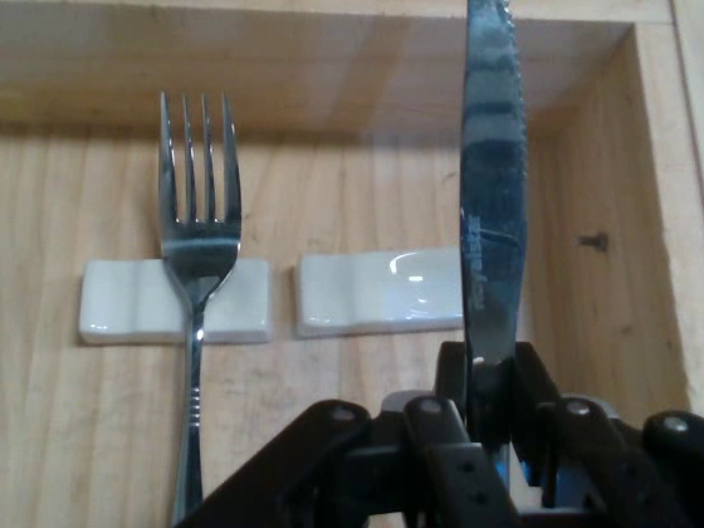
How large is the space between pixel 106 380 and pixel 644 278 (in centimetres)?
20.8

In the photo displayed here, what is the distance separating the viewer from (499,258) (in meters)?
0.18

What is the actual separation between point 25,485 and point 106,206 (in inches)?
4.62

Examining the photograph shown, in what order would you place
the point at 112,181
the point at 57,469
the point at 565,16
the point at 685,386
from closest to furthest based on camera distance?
the point at 685,386 → the point at 565,16 → the point at 57,469 → the point at 112,181

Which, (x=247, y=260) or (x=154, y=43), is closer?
(x=154, y=43)

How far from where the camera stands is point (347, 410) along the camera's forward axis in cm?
14.2

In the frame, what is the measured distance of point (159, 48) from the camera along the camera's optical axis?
11.17 inches

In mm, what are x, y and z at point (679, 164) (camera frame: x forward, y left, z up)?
(259, -110, 34)

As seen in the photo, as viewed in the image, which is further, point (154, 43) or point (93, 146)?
point (93, 146)

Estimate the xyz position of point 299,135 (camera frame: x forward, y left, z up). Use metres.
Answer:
(0.348, 0.024, 0.059)

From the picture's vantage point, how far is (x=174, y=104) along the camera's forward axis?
0.32m

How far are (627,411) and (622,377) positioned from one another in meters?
0.01

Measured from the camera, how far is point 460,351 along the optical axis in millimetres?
182

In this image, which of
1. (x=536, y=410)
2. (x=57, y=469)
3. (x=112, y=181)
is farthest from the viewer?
(x=112, y=181)

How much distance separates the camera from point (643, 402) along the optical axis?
0.861 ft

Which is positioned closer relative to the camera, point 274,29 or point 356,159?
point 274,29

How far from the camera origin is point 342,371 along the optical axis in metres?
0.32

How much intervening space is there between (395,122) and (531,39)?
3.02 inches

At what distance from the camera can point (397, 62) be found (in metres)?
0.29

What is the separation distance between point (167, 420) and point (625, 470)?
0.735ft

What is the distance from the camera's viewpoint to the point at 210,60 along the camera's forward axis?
0.29m

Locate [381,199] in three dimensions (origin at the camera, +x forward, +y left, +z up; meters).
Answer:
(0.342, -0.013, 0.029)

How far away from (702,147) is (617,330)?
70 mm
